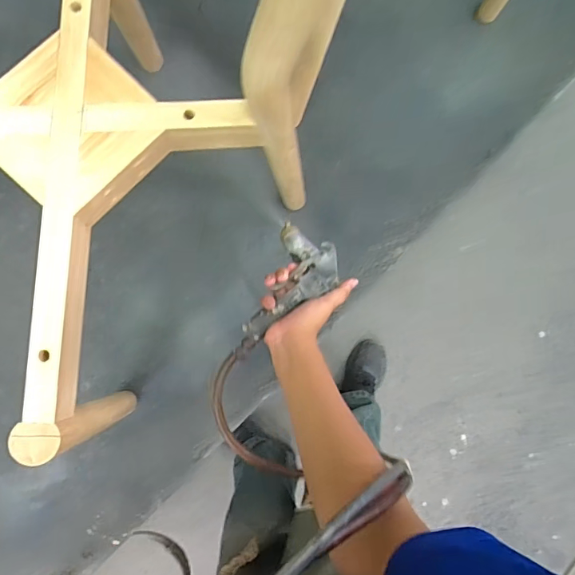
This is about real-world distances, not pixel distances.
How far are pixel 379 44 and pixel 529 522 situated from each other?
1410mm

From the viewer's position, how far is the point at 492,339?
128.4cm

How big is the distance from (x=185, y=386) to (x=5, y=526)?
0.363 meters

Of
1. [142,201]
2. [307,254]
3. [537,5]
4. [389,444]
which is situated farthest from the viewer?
[389,444]

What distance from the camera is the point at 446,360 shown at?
1.284m

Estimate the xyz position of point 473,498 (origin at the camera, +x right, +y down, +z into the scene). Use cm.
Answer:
(54.7, 62.2, 132.5)

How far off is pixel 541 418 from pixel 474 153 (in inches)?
34.65

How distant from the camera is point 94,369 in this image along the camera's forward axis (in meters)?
0.778

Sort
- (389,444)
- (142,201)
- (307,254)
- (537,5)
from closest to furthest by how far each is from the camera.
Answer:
(307,254) < (142,201) < (537,5) < (389,444)

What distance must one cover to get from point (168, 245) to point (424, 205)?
1.566 ft

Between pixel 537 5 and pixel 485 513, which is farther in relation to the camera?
pixel 485 513

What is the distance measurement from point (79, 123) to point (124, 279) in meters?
0.413

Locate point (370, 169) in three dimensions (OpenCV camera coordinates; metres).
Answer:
(0.160, -0.227, 0.869)

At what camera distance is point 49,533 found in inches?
30.01

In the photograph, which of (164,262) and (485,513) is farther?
(485,513)

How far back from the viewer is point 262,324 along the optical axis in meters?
0.576

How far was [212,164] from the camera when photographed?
772 mm

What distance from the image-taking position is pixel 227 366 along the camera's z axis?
1.854 ft

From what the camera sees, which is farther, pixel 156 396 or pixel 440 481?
pixel 440 481

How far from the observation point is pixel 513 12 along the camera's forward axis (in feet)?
3.005

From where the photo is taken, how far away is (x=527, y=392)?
1311mm

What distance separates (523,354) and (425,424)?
347 millimetres

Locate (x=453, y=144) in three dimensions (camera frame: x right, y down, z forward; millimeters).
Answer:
(309, -267, 839)
